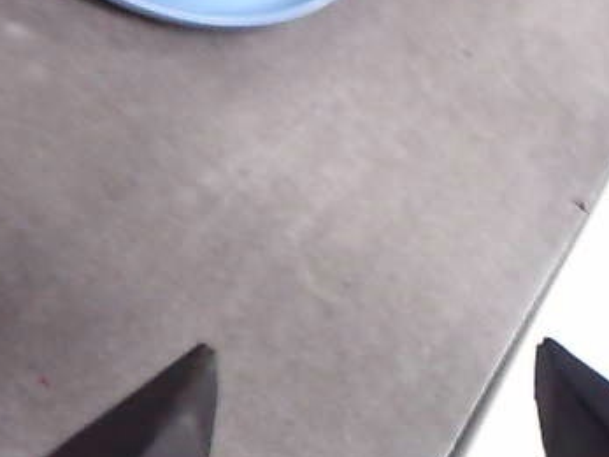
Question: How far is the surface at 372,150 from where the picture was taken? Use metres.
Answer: I'd say 0.39 metres.

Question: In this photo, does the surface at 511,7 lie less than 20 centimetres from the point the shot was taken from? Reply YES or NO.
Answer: NO.

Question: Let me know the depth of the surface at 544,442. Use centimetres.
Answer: Around 11 centimetres.

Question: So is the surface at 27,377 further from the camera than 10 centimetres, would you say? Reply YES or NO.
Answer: YES.

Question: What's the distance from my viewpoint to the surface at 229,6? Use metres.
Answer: Close to 0.38 metres.

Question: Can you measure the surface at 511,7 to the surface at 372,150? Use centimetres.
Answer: 15 centimetres

